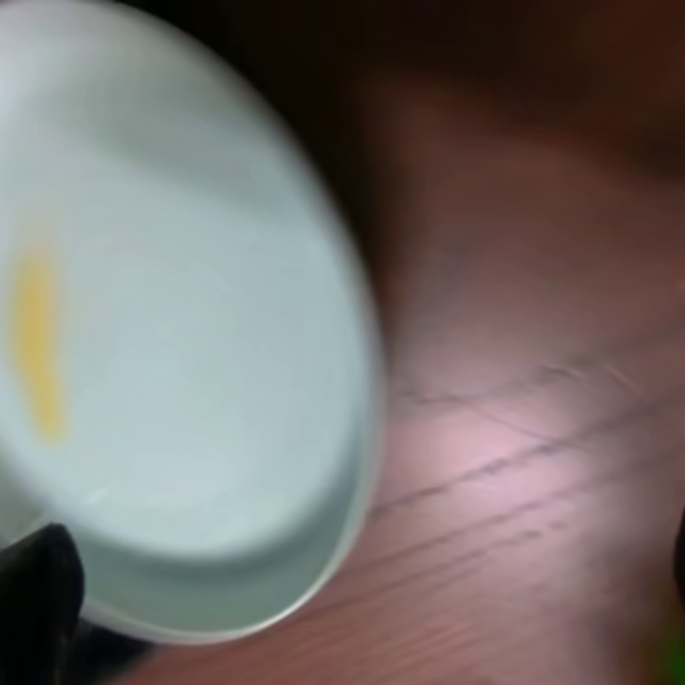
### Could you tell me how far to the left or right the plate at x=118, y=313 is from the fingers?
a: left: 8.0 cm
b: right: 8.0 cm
a

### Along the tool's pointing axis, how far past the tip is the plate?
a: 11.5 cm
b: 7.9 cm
a

